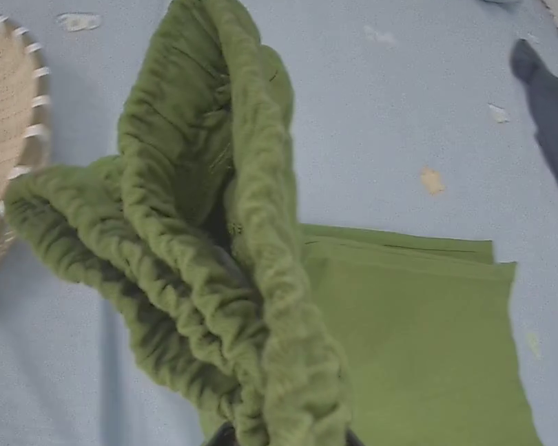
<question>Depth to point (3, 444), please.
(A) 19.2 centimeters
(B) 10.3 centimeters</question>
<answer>A</answer>
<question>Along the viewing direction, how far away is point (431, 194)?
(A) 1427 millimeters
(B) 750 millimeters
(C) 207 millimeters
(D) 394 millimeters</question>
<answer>D</answer>
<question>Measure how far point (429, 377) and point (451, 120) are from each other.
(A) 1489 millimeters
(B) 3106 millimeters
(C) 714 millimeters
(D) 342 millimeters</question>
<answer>D</answer>
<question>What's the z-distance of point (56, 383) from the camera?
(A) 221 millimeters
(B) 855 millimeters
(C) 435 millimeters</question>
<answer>A</answer>
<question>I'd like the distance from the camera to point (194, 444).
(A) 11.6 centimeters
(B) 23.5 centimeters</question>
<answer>B</answer>
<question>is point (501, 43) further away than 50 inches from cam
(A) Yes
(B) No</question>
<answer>B</answer>
